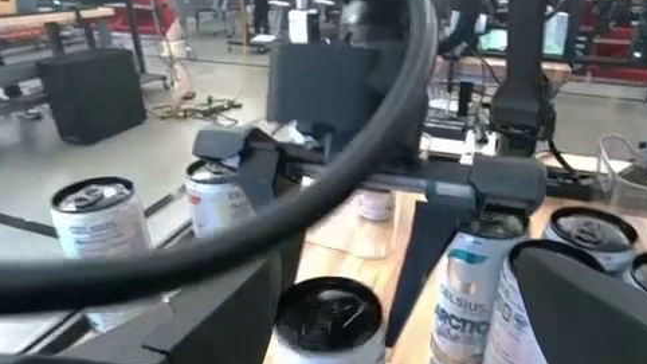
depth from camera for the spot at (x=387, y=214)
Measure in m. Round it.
0.51 metres
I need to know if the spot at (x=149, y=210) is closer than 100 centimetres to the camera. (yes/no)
no
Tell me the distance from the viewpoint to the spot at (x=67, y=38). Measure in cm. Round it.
357 centimetres
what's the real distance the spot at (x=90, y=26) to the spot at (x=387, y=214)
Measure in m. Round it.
3.69 metres
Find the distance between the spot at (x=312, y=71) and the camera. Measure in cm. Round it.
17 centimetres
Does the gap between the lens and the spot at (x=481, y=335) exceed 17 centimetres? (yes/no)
yes
